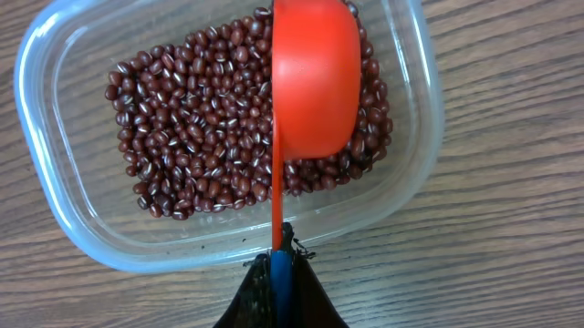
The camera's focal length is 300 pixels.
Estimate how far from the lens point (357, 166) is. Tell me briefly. Close to 134 mm.
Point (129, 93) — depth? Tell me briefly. About 147 mm.
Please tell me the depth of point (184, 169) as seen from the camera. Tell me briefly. 151 mm or so.
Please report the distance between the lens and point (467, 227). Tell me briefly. Approximately 172 mm.
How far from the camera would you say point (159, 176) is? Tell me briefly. Looks like 152 mm.
